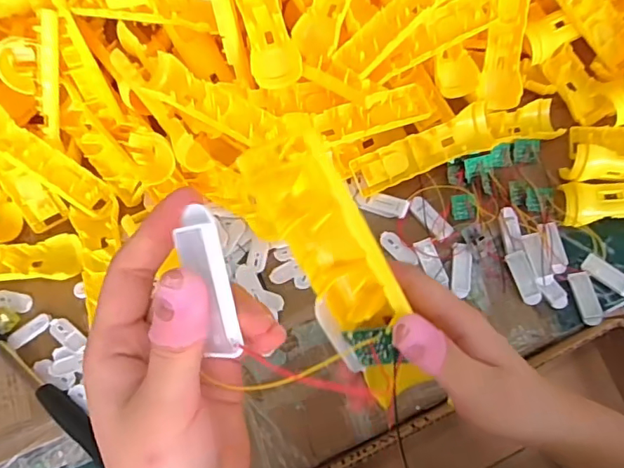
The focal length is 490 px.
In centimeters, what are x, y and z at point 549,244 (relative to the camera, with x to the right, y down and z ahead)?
(26.3, 1.3, 51.5)

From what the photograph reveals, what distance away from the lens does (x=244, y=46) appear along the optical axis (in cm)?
55.5

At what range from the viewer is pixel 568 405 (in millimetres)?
250

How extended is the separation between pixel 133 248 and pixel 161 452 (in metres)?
0.083

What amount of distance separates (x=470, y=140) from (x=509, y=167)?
0.193 ft

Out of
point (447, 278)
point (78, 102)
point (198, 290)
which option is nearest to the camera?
point (198, 290)

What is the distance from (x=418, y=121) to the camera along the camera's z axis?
0.565 meters

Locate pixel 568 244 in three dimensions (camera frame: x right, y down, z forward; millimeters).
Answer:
(287, 13, 518)

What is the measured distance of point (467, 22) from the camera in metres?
0.536

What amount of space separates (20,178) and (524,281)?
56.5 centimetres

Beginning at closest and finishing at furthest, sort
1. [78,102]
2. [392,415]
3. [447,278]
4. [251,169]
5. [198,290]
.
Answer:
[198,290] < [251,169] < [392,415] < [447,278] < [78,102]

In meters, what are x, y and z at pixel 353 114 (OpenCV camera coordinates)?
(0.047, -0.121, 0.528)

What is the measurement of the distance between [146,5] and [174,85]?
10.1cm

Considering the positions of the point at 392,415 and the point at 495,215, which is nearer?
the point at 392,415

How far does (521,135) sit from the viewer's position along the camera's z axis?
562 millimetres

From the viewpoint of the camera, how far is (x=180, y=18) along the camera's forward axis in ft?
1.858

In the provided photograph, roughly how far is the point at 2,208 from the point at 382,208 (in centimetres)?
42.0

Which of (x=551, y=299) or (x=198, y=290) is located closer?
(x=198, y=290)

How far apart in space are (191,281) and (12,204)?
19.63 inches

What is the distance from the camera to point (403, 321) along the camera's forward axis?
215 millimetres

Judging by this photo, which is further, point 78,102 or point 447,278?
point 78,102

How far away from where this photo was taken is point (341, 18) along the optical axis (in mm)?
543

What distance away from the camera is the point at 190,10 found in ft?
1.858
